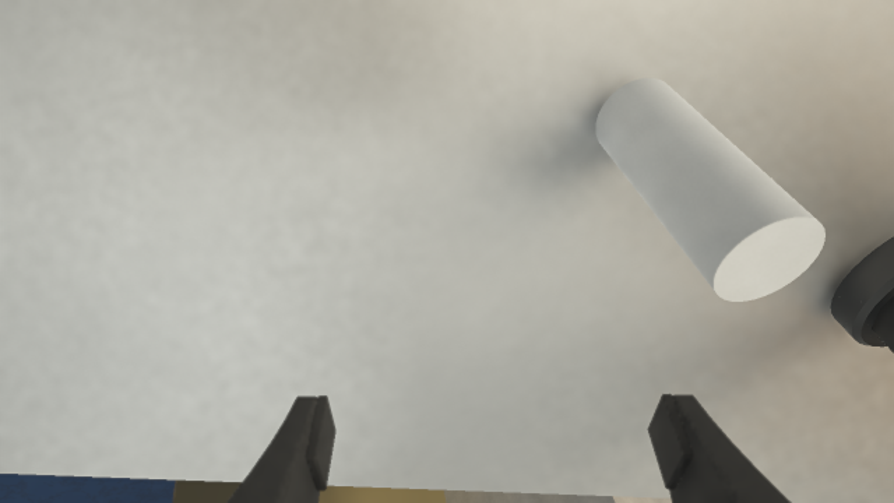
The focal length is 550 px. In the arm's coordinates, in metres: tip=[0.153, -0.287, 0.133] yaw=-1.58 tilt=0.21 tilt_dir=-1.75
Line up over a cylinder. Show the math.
Cylinder: at (707, 193)
Going straight down, the gripper lands at: (418, 168)
Gap right in the picture ≈ 0.071 m
Gap up in the picture ≈ 0.022 m (as if seen from straight overhead; perspective puts the point's pixel below the landing spot)
Picture right, in the arm's axes = (cos(yaw), sin(yaw)) = (cos(-1.58), sin(-1.58)) = (-0.009, -1.000)
Picture up, in the arm's axes = (-sin(yaw), cos(yaw)) = (1.000, -0.009)
Move = gap right · picture right + gap up · picture up = 0.071 · (-0.009, -1.000) + 0.022 · (1.000, -0.009) = (0.021, -0.071) m
Target = tip + move = (0.153, -0.287) + (0.021, -0.071) = (0.174, -0.358) m
Length of the move = √(0.021² + (-0.071)²) = 0.074 m
Lined up to begin with (within 0.02 m)? 0.074 ≥ 0.02, so no
